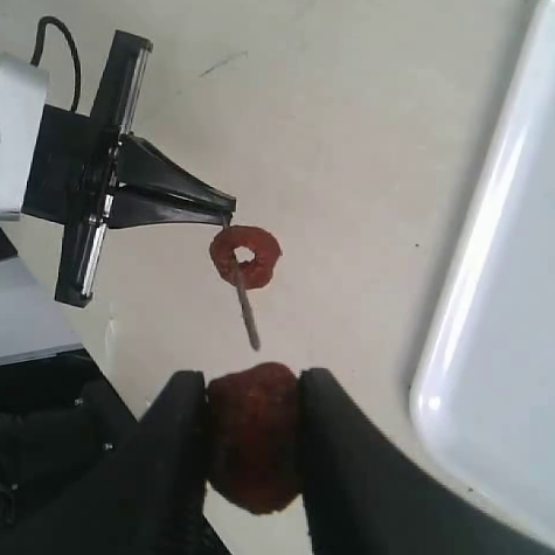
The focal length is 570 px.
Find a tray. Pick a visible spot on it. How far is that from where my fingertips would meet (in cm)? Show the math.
Where the fingertips would meet: pixel (254, 413), depth ≈ 12.0 cm
Tray: pixel (529, 346), depth ≈ 28.1 cm
Forward = object depth - fingertip depth = 28.1 - 12.0 = 16.1 cm
Right of the fingertips ≈ 13.5 cm
Down from the fingertips ≈ 1.2 cm
Distance = √(forward² + right² + down²) = √(16.1² + 13.5² + 1.2²) = 21.0 cm
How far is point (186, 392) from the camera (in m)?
0.104
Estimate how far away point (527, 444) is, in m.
0.282
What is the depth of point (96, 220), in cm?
30.3
